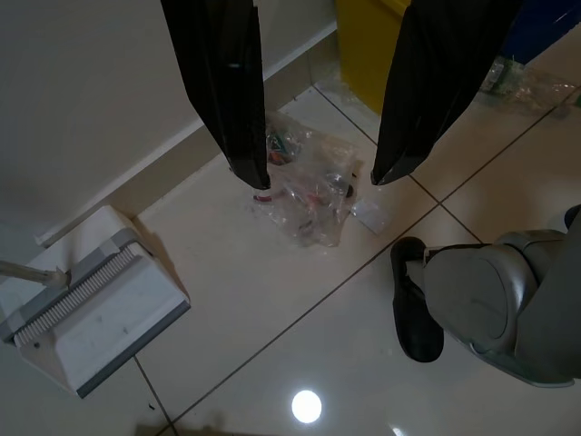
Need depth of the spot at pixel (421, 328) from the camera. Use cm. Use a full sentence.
From where the picture was taken, the spot at pixel (421, 328) is about 55.9 centimetres away.
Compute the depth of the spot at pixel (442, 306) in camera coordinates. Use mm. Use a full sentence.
The spot at pixel (442, 306) appears at a camera distance of 323 millimetres.
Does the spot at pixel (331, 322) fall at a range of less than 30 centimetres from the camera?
Nope.
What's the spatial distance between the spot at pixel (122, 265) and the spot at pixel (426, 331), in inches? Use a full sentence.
The 3D distance between the spot at pixel (122, 265) and the spot at pixel (426, 331) comes to 19.5 inches.
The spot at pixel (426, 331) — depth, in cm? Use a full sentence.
The camera is separated from the spot at pixel (426, 331) by 55.8 centimetres.
